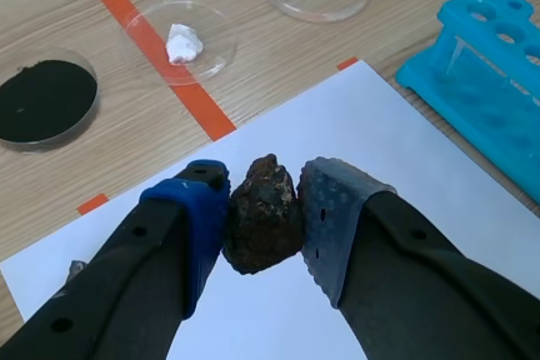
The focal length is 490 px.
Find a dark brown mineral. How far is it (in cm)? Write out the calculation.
Position in the image: (264, 235)
Edges: (263, 158), (263, 269)
Apparent span = 269 − 158 = 111 px
Physical span ≈ 3.0 cm
Distance from the camera = focal length × physical span ÷ apparent span = 490 × 3.0 ÷ 111 = 13.2 cm
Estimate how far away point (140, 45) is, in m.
0.39
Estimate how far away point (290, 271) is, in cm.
29.6
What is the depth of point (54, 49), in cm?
38.8
